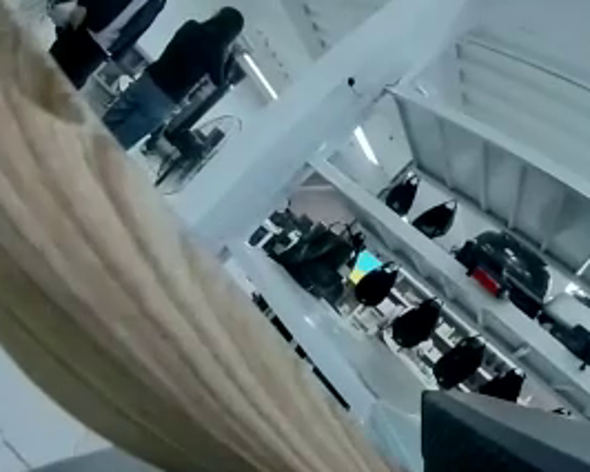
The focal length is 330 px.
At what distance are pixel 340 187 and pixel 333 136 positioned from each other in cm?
26.1

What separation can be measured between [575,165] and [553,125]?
0.368 m

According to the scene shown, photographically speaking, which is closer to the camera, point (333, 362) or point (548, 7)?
point (333, 362)

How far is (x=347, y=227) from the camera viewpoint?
1660 mm

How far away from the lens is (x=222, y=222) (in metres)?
1.246

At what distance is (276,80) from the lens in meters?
5.043

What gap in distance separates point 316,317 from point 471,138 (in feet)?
2.769

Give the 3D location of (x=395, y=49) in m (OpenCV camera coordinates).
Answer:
(0.383, -0.764, 1.215)

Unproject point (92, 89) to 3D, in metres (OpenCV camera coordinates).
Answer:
(-2.234, -1.548, 3.336)

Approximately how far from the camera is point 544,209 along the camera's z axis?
0.993 m

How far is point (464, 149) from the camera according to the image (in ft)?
3.776

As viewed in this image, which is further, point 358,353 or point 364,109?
point 364,109

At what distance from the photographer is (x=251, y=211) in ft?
4.195

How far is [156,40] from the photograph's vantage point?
368.3 centimetres

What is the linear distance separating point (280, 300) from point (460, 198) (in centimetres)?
102.9

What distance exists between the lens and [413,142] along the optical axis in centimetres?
149.1

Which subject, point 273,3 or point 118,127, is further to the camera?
point 273,3
